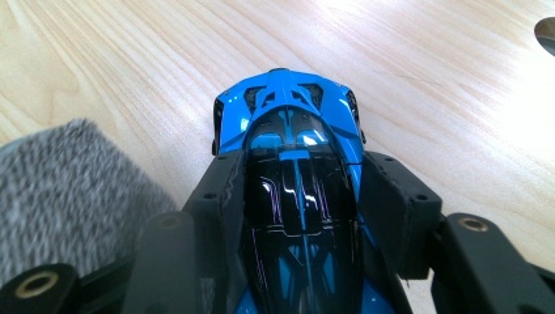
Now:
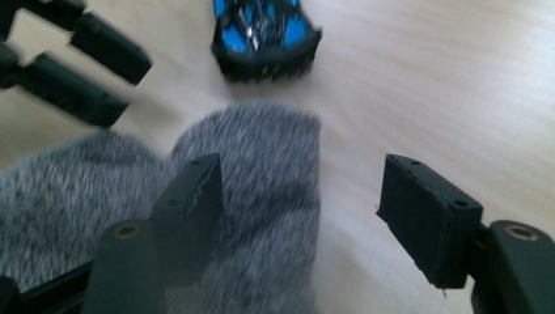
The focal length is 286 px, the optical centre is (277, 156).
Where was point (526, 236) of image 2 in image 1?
on the gripper
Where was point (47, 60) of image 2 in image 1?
moved
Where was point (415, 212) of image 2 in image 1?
on the gripper
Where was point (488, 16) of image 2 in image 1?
out of view
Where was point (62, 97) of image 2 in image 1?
moved
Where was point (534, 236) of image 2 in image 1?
on the gripper
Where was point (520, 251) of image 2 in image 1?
on the gripper
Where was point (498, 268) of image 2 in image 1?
on the gripper
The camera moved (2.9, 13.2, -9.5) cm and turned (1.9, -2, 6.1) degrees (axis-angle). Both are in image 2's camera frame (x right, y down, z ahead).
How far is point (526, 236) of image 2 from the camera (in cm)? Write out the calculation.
Match in image 1: it moves with the camera, so can't triangulate
Estimated depth ≈ 6.0 cm
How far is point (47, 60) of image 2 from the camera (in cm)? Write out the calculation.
Match in image 1: it moved, so can't triangulate
Estimated depth ≈ 12.1 cm
